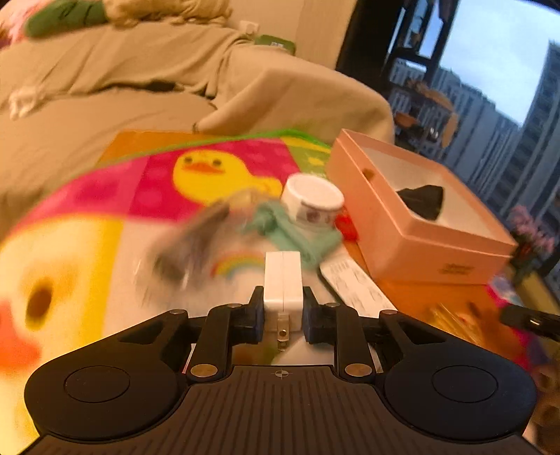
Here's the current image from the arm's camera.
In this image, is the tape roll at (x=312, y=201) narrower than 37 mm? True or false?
false
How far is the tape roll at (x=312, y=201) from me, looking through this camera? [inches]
about 8.4 in
